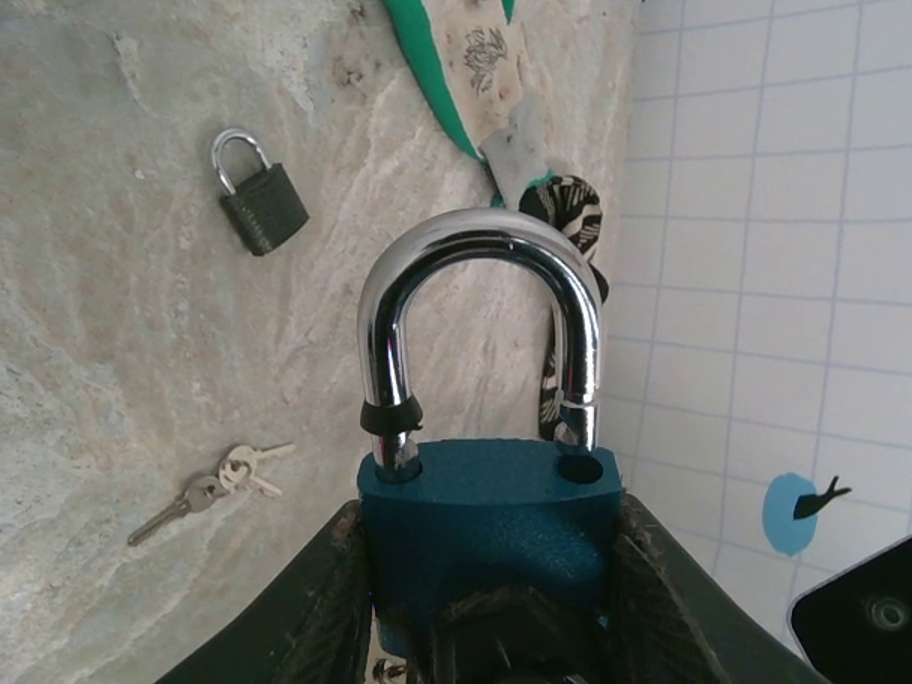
Q: A horizontal scan of the image sees the small padlock at (264, 210) before the silver shackle at (465, 234). At which edge, right or left, does the scan finish?
Options: right | left
A: right
Q: If two balls were rolled at equal speed straight from the camera, one to the small padlock at (264, 210) and one to the silver shackle at (465, 234), which object would be hit first, the small padlock at (264, 210) or the silver shackle at (465, 234)?
Options: the silver shackle | the small padlock
A: the silver shackle
Q: A graduated filter darkens the photo progressively toward its top edge. Which of the silver shackle at (465, 234) or the key at (204, 489) gets darkened more?
Options: the silver shackle | the key
A: the silver shackle
Q: After a 180-degree roll of the camera about its lens axis, is the key at (204, 489) pictured to the left or right of the silver shackle at (465, 234)?
Options: left | right
A: right
Q: Moving at the same steady speed straight from the camera, which could the gripper reach first, the key at (204, 489) or the silver shackle at (465, 234)?
Options: the key | the silver shackle
A: the silver shackle
Q: Turn this picture through a full turn: is the key at (204, 489) then on the left or right of it?
Options: left | right
A: left
